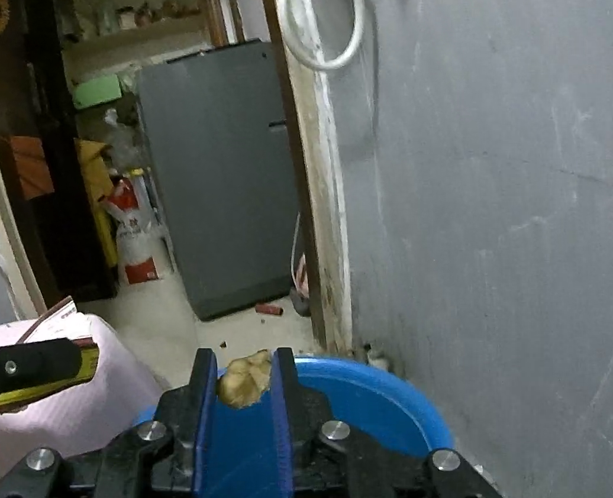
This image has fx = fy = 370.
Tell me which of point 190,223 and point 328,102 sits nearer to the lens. Point 328,102.
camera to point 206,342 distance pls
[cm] 108.2 cm.
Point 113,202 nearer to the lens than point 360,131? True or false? False.
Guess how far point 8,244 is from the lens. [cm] 56.0 cm.
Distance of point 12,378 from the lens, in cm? 8.0 cm.
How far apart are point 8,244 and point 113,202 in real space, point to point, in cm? 92.0 cm.
